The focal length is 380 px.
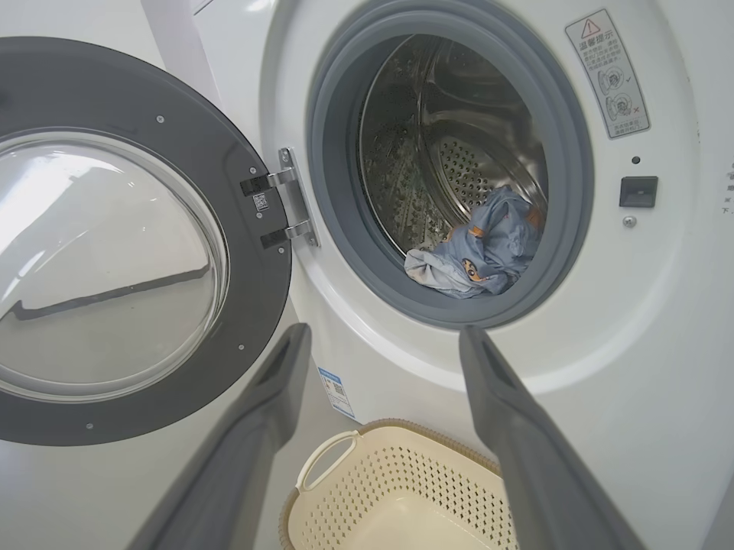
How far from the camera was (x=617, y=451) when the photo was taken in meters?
0.34

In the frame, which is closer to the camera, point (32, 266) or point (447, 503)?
point (32, 266)

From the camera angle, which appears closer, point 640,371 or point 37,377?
point 640,371

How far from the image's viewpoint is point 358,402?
660 mm

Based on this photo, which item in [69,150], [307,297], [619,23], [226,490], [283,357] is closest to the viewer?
[226,490]

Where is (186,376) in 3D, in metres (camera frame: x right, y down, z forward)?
(-0.243, 0.136, 0.492)

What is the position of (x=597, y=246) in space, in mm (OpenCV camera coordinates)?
(182, -23, 296)

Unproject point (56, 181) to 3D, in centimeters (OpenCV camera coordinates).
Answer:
(-31.2, -9.4, 38.1)

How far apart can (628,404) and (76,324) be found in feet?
1.87

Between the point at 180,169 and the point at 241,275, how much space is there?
0.14 meters

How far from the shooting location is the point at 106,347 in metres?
0.44

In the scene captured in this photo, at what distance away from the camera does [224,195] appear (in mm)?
473

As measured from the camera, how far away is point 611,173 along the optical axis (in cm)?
27.0

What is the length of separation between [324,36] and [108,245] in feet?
1.04

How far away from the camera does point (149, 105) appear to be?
418 millimetres

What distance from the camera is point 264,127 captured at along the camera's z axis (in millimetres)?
500

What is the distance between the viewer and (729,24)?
7.37 inches

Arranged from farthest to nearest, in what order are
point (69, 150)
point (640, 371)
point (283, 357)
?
point (69, 150), point (640, 371), point (283, 357)

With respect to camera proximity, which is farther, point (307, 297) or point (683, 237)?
point (307, 297)

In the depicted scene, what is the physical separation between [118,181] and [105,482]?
0.65 meters

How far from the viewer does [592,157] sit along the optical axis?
27.4 centimetres

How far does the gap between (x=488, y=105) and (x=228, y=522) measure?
2.321 ft

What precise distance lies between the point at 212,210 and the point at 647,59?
43.4 centimetres
